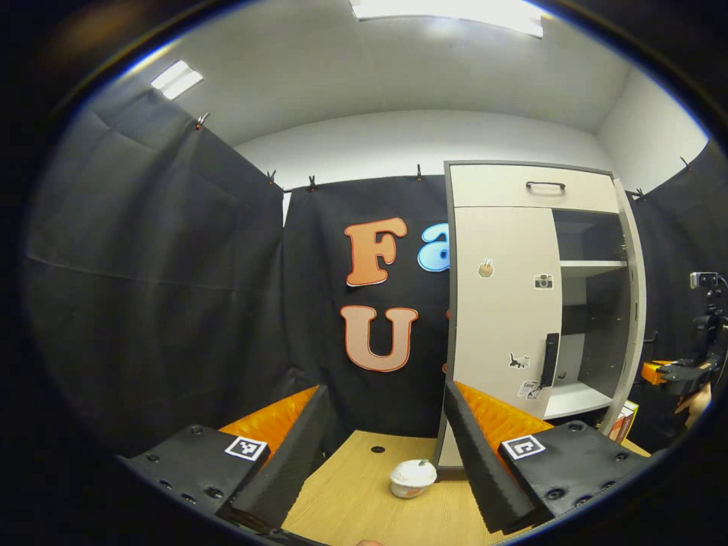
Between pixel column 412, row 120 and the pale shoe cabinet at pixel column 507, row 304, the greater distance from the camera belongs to pixel column 412, row 120.
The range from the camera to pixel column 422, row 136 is 162.0 cm.
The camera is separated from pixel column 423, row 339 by 97.3 cm.
